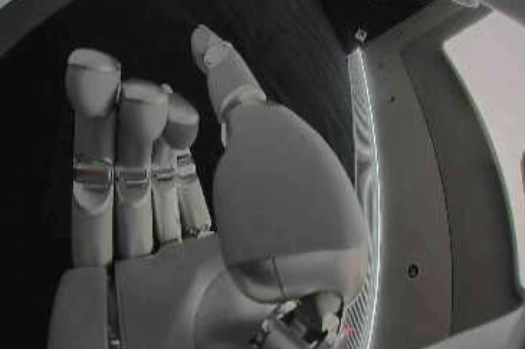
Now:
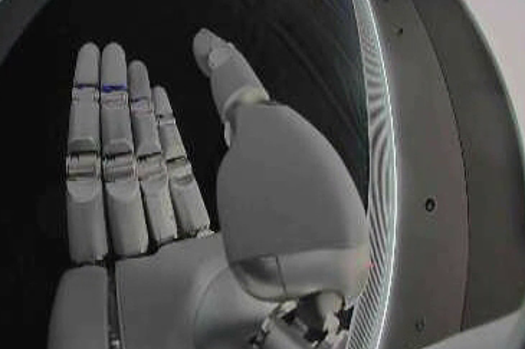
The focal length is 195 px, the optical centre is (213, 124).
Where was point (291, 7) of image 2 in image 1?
[287, 66]
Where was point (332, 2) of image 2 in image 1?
[328, 64]
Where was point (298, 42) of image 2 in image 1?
[291, 100]
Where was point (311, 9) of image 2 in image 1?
[306, 69]
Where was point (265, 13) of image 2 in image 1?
[261, 68]
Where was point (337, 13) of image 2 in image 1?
[331, 75]
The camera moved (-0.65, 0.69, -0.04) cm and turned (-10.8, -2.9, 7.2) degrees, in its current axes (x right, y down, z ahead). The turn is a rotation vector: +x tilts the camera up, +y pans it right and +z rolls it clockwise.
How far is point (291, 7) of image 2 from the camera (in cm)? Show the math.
Same point in image 1: (287, 66)
Lens distortion: too large to triangulate
Estimated depth ≈ 113.8 cm
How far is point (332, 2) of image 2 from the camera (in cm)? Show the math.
Same point in image 1: (328, 64)
Lens distortion: too large to triangulate
Estimated depth ≈ 153.3 cm
